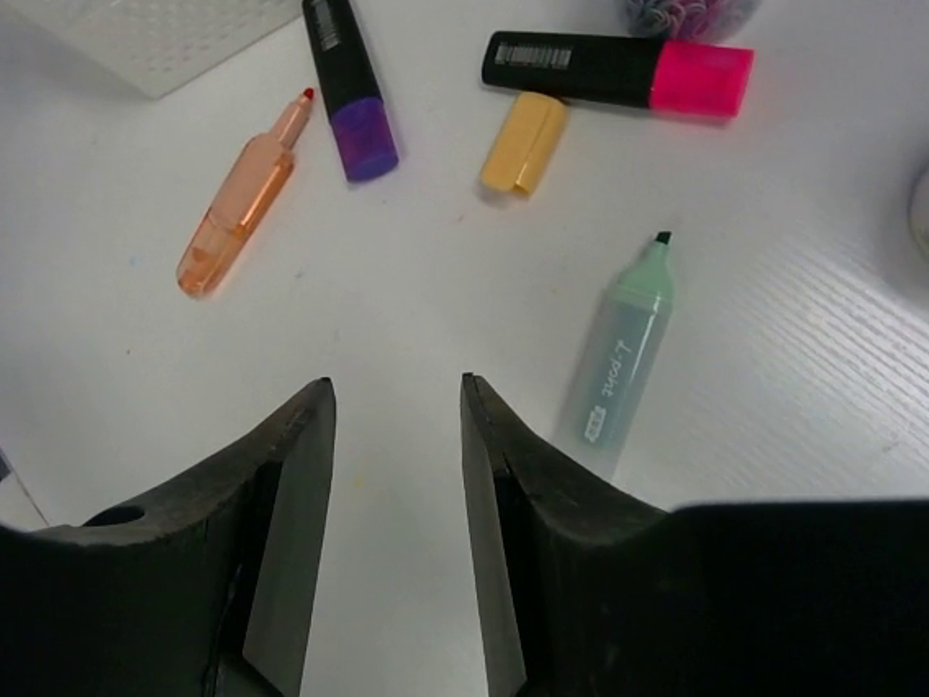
What is the remaining forward travel for the fingers to reach the pink-black highlighter (cm)? Reply in plain English.
Answer: Approx. 14.9cm.
If we only count the gripper's forward direction, how far is the pale green marker located at (621, 351) from the fingertips (cm)? Reply in plain English.
Answer: 5.7cm.
Estimate how far the orange stub sits to the left or right of the gripper tips. Answer in cm. Reply in plain English.
Answer: Roughly 4.7cm to the right for the orange stub.
If the end effector travels 9cm straight along where it's pointed, does it stop short of the orange marker located at (240, 202)?
Answer: Yep.
